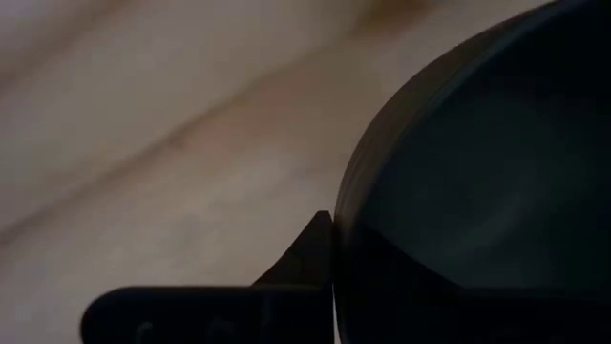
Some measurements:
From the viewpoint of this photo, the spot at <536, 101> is 0.119 meters away.
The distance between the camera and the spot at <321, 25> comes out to 0.190 meters.
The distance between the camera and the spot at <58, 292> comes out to 0.213 meters.
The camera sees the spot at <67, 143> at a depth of 0.186 meters.
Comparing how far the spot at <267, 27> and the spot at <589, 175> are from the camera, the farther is the spot at <267, 27>.
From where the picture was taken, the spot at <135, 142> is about 0.192 meters away.
